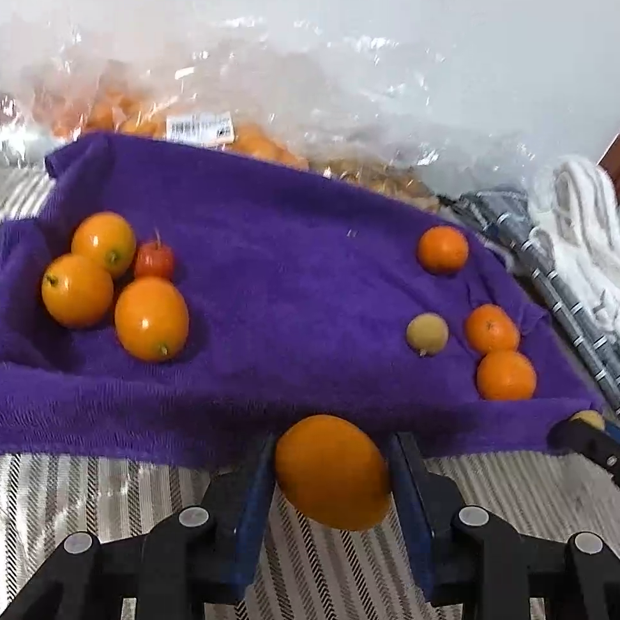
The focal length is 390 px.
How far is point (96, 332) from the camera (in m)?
0.148
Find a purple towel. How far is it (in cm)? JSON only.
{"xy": [274, 257], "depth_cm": 24.0}
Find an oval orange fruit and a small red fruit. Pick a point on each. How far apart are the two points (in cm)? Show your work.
Oval orange fruit: pixel (333, 472), depth ≈ 10.6 cm
Small red fruit: pixel (155, 261), depth ≈ 17.1 cm
Gap across the image ≈ 11.4 cm
Depth gap = 17.1 - 10.6 = 6.5 cm
Total distance = sqrt(gap across the image^2 + depth gap^2) = sqrt(11.4^2 + 6.5^2) = 13.1 cm
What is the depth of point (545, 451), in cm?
22.9
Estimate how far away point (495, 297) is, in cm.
30.4
